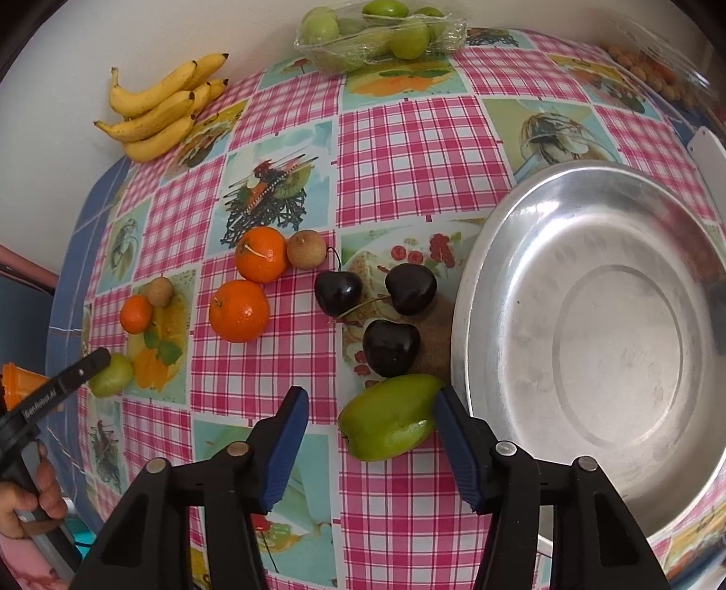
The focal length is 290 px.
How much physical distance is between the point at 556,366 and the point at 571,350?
0.014 metres

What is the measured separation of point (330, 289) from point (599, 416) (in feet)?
0.571

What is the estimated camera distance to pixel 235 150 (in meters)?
0.259

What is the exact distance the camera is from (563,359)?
132 mm

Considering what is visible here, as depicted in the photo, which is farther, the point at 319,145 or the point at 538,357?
the point at 319,145

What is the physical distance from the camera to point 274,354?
18.0 cm

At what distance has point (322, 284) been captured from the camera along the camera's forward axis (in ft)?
0.528

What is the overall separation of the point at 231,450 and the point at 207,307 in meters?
0.166

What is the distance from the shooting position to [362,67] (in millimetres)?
251

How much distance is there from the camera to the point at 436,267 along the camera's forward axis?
168mm

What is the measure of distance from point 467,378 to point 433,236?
92 mm

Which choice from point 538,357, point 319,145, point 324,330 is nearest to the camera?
point 538,357

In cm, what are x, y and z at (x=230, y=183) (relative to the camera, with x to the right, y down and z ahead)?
(-12.5, -10.8, 24.3)

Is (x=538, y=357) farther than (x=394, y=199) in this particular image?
No

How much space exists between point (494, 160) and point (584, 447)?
0.645ft

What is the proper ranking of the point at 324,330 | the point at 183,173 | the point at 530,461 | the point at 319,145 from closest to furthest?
1. the point at 530,461
2. the point at 324,330
3. the point at 319,145
4. the point at 183,173

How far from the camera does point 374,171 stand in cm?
20.1

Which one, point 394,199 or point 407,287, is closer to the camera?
point 407,287

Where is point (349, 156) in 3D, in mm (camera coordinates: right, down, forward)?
(-11, -109, 211)

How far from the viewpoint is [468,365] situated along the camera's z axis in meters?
0.117

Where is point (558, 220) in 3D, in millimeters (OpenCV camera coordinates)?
(119, -48, 146)

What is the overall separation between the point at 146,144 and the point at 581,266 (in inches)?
20.99

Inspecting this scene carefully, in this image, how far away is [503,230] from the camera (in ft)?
0.436
